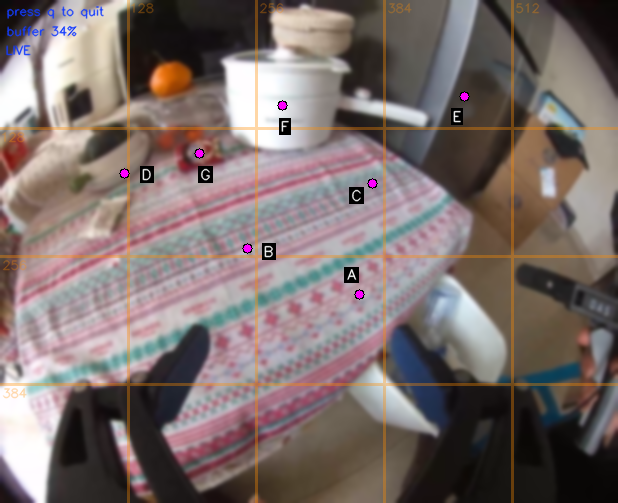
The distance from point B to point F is 243 mm.
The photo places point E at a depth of 360 mm.
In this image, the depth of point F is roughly 328 mm.
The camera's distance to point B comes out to 298 mm.
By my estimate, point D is 337 mm from the camera.
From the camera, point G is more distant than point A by 74 mm.
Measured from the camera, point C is 394 mm away.
